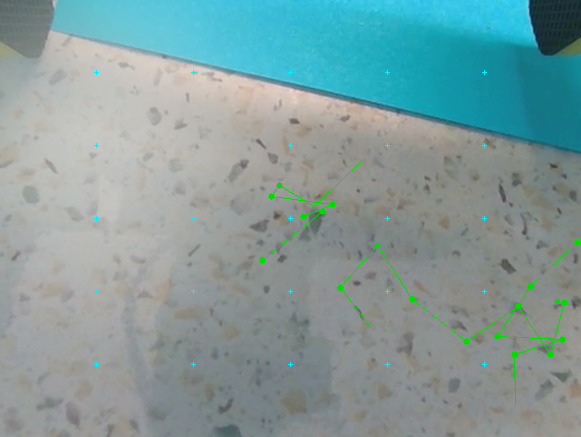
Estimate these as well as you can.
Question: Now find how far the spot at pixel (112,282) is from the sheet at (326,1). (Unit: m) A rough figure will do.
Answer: That's roughly 0.07 m.

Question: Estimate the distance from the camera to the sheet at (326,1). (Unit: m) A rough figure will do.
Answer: 0.10 m, roughly.

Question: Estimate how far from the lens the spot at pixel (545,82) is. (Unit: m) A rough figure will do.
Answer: Close to 0.10 m.

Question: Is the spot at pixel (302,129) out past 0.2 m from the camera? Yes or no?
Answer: no

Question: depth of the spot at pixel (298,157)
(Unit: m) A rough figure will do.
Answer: Maybe 0.09 m.

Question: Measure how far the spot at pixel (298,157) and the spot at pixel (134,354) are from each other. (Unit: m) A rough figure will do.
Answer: Looks like 0.04 m.

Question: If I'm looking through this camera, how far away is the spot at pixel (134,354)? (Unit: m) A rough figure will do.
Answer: Somewhere near 0.08 m.

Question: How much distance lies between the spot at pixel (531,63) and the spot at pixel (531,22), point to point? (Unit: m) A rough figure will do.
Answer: Around 0.01 m.

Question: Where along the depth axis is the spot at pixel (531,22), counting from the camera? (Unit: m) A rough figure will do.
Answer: Somewhere near 0.09 m.

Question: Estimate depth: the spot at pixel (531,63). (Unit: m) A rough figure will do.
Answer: About 0.10 m.

